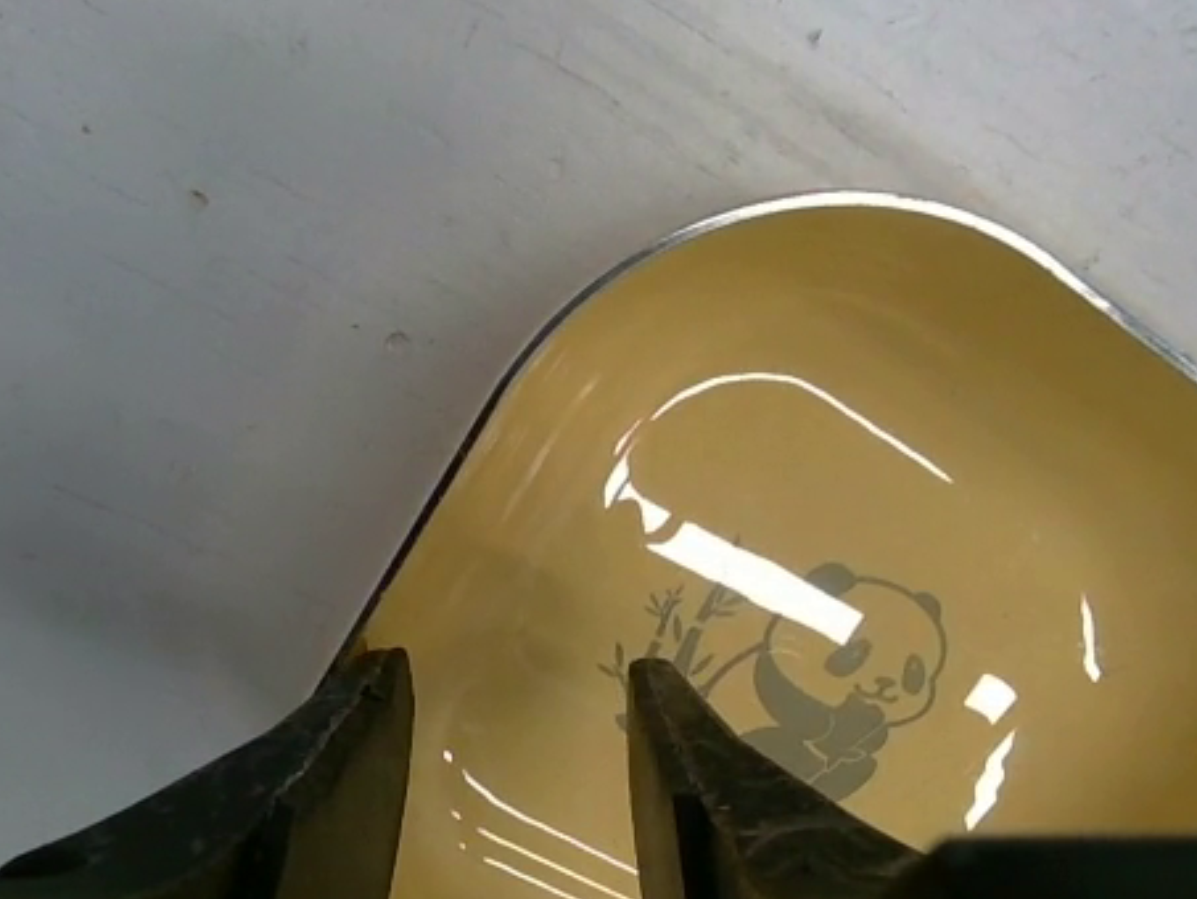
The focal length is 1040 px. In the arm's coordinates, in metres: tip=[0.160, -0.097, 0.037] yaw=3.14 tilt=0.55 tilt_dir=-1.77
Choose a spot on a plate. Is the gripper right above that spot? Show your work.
Plate: at (915, 577)
Where the gripper would land: (504, 617)
Error right in the picture ≈ 0.067 m
Error up in the picture ≈ 0.005 m
Picture right, in the arm's axes = (cos(yaw), sin(yaw)) = (cos(3.14), sin(3.14)) = (-1.000, 0.002)
Picture up, in the arm's axes = (-sin(yaw), cos(yaw)) = (-0.002, -1.000)
Move = error right × picture right + error up × picture up = 0.067 × (-1.000, 0.002) + 0.005 × (-0.002, -1.000) = (-0.067, -0.005) m
Target = tip + move = (0.160, -0.097) + (-0.067, -0.005) = (0.093, -0.102) m
Distance to move = √((-0.067)² + (-0.005)²) = 0.067 m
Lined up (within 0.02 m)? 0.067 ≥ 0.02, so no
